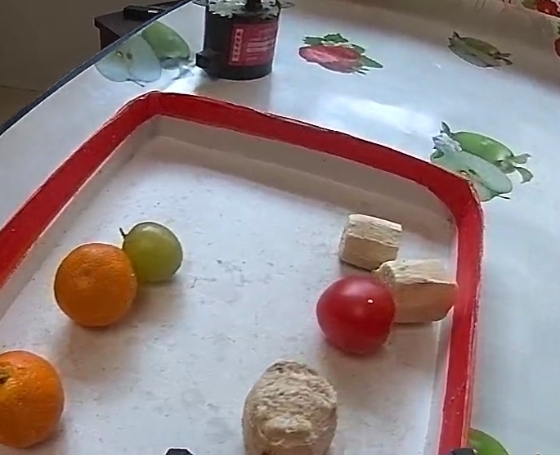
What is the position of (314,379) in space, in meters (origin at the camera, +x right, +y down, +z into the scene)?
(0.012, 0.053, 0.170)

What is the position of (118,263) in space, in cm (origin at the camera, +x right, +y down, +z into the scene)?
(-6.6, 1.3, 19.8)

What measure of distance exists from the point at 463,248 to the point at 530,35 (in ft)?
1.550

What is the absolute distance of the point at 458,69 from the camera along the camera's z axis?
475mm

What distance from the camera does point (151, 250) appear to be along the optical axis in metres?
0.216

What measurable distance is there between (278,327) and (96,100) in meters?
0.212

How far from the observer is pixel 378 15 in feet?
1.843

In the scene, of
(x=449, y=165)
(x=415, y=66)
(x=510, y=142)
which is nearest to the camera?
(x=449, y=165)

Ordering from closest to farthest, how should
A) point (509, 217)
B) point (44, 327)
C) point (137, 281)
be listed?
point (44, 327), point (137, 281), point (509, 217)

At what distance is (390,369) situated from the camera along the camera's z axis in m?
0.207

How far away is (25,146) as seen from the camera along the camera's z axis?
0.272 meters

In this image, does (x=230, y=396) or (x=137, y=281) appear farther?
(x=137, y=281)

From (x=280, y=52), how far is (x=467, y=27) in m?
0.289

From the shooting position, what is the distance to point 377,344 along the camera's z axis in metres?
0.199

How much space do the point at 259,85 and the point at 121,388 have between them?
10.56 inches

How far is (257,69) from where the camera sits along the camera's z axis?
38.8 centimetres

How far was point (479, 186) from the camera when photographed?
1.063 feet

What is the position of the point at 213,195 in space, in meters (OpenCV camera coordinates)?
(-0.036, -0.018, 0.276)

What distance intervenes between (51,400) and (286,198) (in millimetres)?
166

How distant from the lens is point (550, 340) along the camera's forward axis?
233 mm

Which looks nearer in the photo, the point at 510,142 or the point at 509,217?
the point at 509,217

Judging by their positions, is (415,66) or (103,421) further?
(415,66)

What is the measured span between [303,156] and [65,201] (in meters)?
0.137
